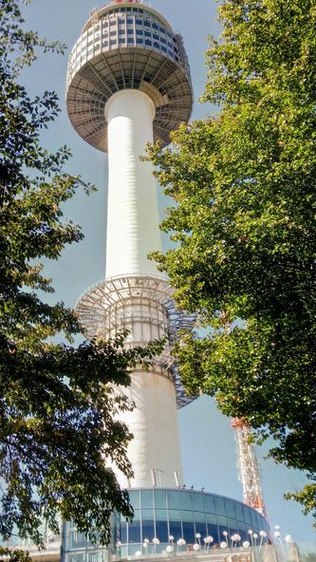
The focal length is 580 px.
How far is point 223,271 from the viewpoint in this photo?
48.5 ft

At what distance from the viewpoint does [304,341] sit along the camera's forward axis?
1541 centimetres

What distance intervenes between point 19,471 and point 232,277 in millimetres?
7246

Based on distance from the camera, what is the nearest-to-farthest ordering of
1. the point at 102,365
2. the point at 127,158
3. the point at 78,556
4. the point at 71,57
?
the point at 102,365
the point at 78,556
the point at 127,158
the point at 71,57

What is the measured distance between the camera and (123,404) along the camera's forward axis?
16.5 m

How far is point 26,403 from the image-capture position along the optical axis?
46.5 ft

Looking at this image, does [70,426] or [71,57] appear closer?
[70,426]

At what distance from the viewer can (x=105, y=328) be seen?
49.6 meters

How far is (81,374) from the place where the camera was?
524 inches

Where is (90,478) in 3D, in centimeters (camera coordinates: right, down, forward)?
(-157, 457, 1377)

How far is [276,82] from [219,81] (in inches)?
170

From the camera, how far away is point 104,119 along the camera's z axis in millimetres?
70506

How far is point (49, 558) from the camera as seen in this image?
30144 mm

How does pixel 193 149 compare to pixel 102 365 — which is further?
pixel 193 149

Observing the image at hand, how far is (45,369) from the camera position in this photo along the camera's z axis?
1318cm

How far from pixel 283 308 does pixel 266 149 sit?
13.7ft

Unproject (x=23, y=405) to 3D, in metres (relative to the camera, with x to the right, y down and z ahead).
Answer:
(-3.24, 2.99, 14.13)

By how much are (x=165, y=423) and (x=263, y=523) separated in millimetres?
9716

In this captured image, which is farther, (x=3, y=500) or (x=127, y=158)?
(x=127, y=158)

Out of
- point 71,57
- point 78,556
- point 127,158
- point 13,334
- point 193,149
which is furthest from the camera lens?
point 71,57

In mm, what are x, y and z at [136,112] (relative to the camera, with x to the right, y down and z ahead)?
(-2358, -18293, 62380)

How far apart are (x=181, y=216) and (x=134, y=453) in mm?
28773

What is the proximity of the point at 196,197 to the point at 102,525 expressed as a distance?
356 inches
